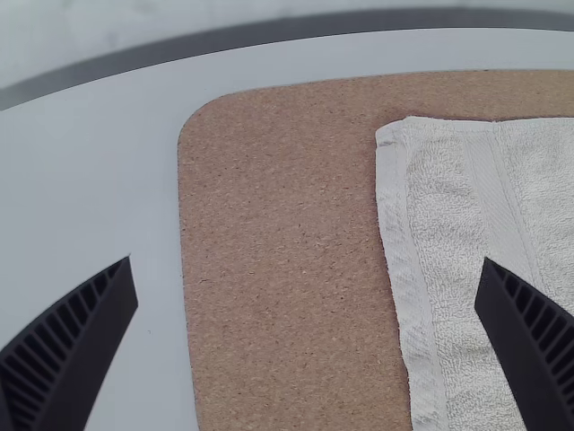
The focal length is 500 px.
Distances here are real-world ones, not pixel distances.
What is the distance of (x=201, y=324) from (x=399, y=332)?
0.339 ft

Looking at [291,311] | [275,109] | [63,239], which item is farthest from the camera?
[275,109]

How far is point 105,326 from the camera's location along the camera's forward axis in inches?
4.20

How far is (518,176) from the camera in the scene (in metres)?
0.285

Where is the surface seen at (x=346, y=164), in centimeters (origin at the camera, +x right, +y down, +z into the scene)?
(2.2, -3.5, 29.1)

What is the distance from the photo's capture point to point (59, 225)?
11.01 inches

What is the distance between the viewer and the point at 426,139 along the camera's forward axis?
0.296 m

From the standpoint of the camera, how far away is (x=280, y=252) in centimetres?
26.8

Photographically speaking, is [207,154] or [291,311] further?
[207,154]

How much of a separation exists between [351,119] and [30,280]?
230mm

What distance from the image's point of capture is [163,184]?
29.0 centimetres

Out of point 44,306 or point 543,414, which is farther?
point 44,306

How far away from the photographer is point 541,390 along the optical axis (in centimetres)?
8.8

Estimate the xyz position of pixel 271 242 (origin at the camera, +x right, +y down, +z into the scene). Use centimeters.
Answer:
(-2.1, 1.0, 27.0)

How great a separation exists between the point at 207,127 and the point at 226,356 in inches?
5.67

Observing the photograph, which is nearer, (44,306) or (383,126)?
(44,306)

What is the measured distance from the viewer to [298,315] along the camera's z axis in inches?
9.94

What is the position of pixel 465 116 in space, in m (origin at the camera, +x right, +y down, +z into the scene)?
(0.104, -0.071, 0.308)

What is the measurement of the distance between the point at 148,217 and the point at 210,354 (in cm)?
9.1

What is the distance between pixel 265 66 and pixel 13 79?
21.30 inches

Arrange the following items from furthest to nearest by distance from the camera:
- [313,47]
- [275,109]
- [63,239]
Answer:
[313,47] → [275,109] → [63,239]

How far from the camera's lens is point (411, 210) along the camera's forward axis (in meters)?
0.276

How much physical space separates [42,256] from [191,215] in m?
0.105
